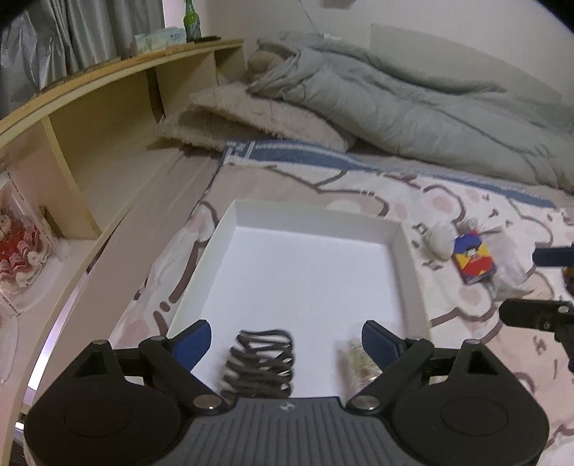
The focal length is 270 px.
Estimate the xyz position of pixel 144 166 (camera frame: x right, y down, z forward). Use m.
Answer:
(-0.365, -0.247, 0.588)

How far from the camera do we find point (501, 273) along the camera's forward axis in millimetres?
344

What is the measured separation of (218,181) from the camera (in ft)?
1.610

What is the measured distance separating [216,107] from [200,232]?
35.6cm

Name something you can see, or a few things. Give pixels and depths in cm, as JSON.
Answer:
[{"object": "white tray", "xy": [312, 214], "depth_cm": 41.6}]

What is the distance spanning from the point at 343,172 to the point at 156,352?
1.827 feet

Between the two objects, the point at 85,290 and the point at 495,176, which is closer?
the point at 85,290

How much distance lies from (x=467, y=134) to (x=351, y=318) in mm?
699

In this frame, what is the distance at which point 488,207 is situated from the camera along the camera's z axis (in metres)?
0.473

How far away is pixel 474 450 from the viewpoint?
3.5 cm

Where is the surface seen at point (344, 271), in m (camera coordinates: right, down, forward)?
(0.084, 0.013, 0.384)

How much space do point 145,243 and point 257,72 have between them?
0.545 meters

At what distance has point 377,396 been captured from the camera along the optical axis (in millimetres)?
63

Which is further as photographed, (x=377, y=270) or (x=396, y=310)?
(x=377, y=270)

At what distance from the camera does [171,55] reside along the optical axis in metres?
0.488

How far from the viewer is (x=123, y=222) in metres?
0.460

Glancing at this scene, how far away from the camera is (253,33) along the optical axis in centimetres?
86.2

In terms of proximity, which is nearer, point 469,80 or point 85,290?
point 85,290
